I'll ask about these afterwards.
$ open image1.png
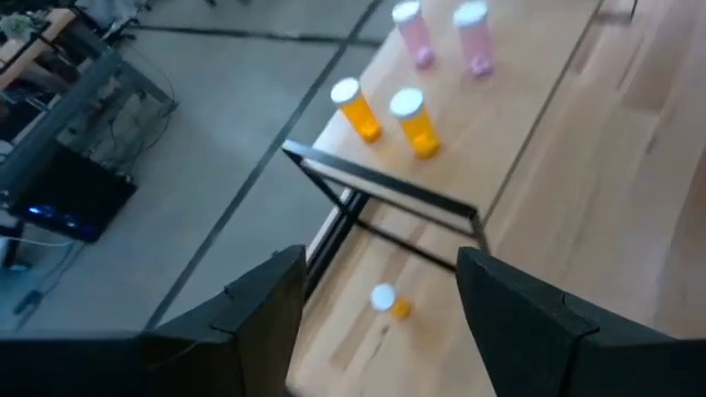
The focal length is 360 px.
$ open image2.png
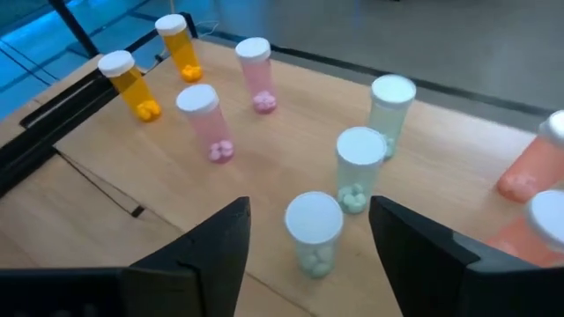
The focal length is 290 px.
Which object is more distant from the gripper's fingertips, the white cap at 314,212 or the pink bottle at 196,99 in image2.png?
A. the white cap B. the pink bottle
B. the pink bottle

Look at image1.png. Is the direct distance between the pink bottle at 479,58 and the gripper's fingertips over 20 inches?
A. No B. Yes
A. No

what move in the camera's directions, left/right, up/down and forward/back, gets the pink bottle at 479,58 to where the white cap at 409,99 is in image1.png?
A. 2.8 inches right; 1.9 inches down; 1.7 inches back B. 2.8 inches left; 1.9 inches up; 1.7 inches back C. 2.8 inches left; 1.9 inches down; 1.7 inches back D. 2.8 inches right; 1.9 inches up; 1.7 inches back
C. 2.8 inches left; 1.9 inches down; 1.7 inches back

